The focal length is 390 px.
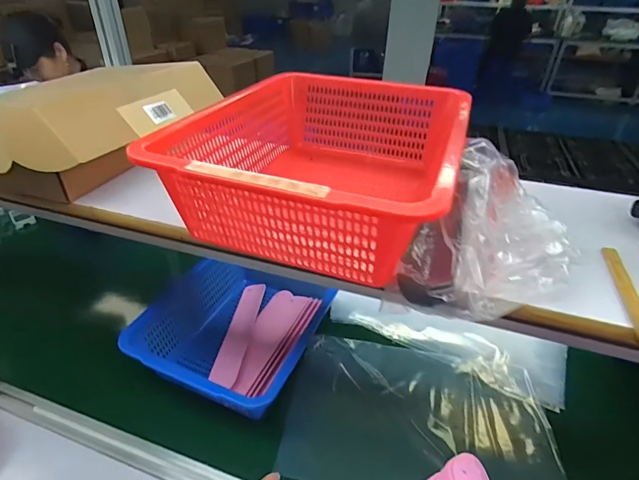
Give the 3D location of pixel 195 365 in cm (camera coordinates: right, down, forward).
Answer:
(-23.9, 24.1, 73.8)

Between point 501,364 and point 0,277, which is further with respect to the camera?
point 0,277

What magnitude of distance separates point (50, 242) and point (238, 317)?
91.3cm

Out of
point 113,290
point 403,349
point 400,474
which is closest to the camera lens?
point 400,474

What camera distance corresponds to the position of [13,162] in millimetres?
449

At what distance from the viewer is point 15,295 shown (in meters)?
1.26

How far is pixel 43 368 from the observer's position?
133.0 centimetres

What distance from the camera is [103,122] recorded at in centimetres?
50.8

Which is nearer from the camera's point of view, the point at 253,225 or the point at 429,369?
the point at 253,225

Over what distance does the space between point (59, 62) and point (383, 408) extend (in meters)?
1.47

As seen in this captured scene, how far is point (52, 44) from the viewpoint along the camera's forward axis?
1.25m

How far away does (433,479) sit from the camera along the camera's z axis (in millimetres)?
395

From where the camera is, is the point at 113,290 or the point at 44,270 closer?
the point at 44,270

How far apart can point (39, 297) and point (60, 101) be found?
1.13 meters

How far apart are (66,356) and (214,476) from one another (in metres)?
1.10

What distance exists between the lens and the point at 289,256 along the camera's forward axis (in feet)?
1.31

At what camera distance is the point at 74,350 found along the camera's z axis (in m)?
1.41

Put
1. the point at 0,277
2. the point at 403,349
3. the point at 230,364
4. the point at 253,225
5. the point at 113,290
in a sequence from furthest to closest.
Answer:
the point at 113,290, the point at 0,277, the point at 403,349, the point at 230,364, the point at 253,225

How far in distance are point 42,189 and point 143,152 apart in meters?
0.25

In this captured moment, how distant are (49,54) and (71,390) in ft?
3.81

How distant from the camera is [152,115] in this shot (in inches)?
22.87

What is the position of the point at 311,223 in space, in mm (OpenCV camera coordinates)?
(-8, -15, 351)

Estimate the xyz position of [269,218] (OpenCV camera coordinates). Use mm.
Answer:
(-47, -20, 363)
